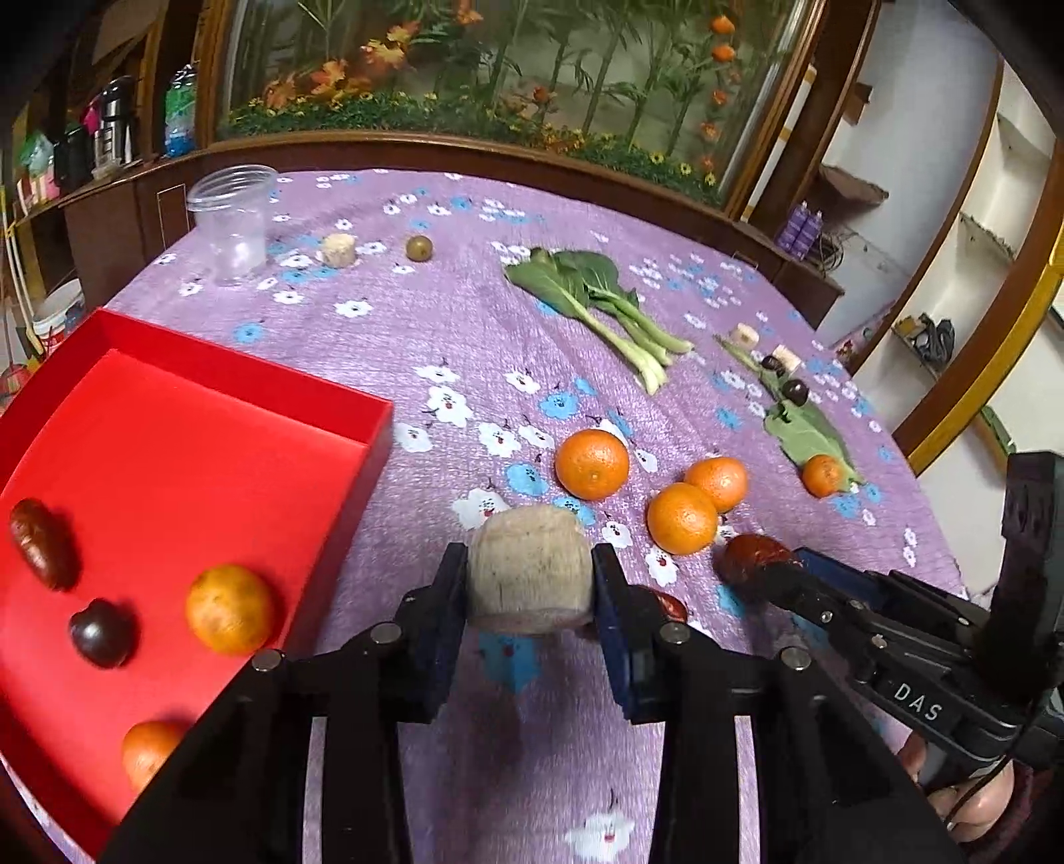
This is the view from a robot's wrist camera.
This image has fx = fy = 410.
1. Estimate the orange at x=592, y=457's real width, not how big it looks in the image. No need to be exact.
35 millimetres
